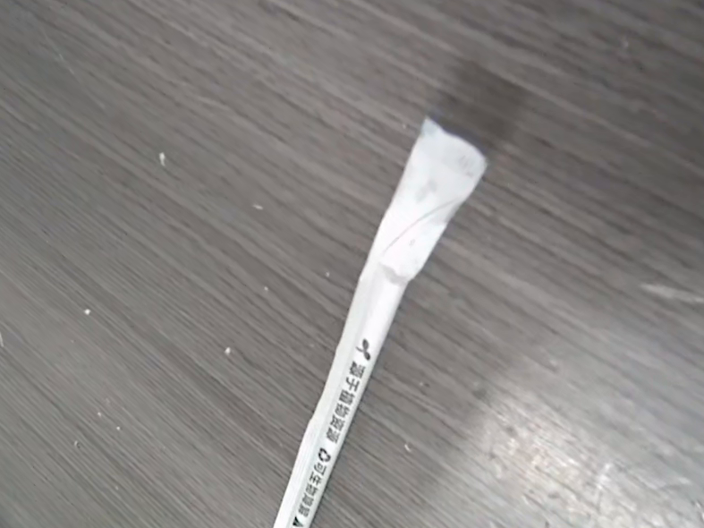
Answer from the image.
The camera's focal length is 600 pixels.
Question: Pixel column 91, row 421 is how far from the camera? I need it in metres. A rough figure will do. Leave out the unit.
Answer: 0.24

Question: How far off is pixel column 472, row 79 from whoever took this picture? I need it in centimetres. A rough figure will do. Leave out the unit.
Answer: 13

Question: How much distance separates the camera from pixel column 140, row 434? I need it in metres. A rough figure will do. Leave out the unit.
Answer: 0.22

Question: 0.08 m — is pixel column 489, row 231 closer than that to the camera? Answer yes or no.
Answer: No

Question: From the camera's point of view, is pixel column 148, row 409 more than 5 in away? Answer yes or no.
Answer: Yes

